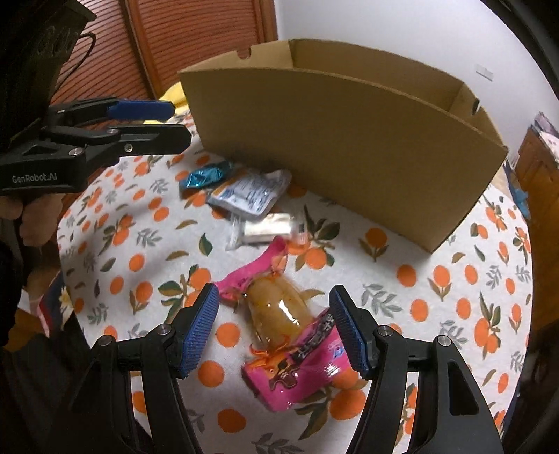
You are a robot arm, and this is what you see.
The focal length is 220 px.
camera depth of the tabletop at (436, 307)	13 cm.
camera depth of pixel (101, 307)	16 cm.
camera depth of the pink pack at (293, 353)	12 cm.
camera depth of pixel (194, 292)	16 cm.
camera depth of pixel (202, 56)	67 cm.
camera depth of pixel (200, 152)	27 cm.
